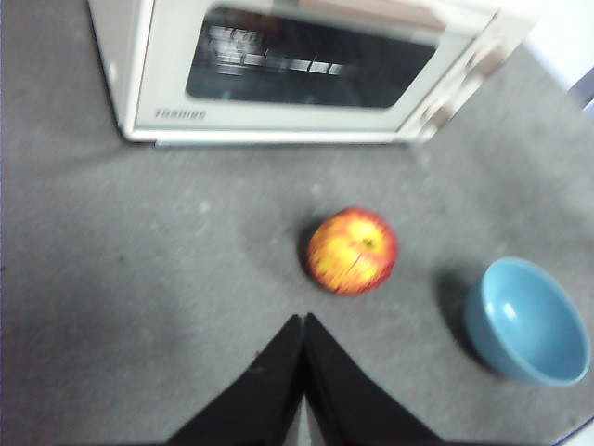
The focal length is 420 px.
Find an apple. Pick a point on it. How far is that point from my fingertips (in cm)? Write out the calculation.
Where the fingertips would meet: pixel (307, 324), depth ≈ 12.3 cm
Apple: pixel (354, 246), depth ≈ 34.5 cm
Forward = object depth − fingertip depth = 34.5 − 12.3 = 22.2 cm
Right of the fingertips ≈ 4.0 cm
Down from the fingertips ≈ -1.1 cm
Straight-line distance = √(forward² + right² + down²) = √(22.2² + 4.0² + (-1.1)²) = 22.6 cm
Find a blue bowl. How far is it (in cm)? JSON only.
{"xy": [524, 325], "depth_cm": 44.3}
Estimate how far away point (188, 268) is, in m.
0.34
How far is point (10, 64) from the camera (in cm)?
37.9
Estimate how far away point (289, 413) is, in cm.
9.4
